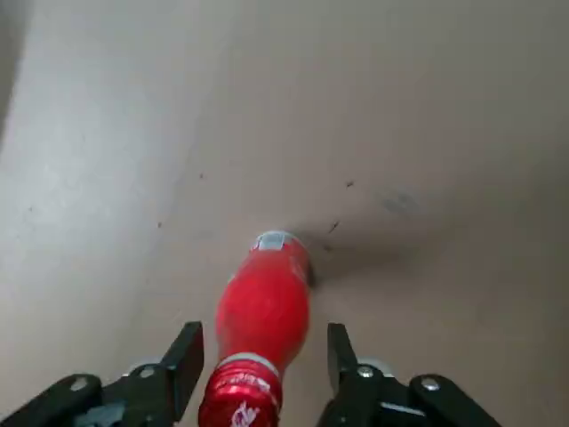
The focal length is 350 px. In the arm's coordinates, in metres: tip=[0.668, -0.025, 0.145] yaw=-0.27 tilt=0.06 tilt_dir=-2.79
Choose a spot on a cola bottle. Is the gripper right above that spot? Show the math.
Cola bottle: pixel (264, 303)
Spot straight below the gripper: (267, 335)
Gap right in the image ≈ -0.002 m
Gap up in the image ≈ 0.011 m
Image right, in the arm's axes = (cos(yaw), sin(yaw)) = (cos(-0.27), sin(-0.27)) = (0.964, -0.267)
Image up, in the arm's axes = (-sin(yaw), cos(yaw)) = (0.267, 0.964)
Move = gap right * image right + gap up * image up = -0.002 * (0.964, -0.267) + 0.011 * (0.267, 0.964) = (0.001, 0.011) m
New position = tip + move = (0.668, -0.025) + (0.001, 0.011) = (0.669, -0.014) m
Distance to move = sqrt(0.001^2 + 0.011^2) = 0.011 m
Lined up (within 0.02 m)? 0.011 < 0.02, so yes
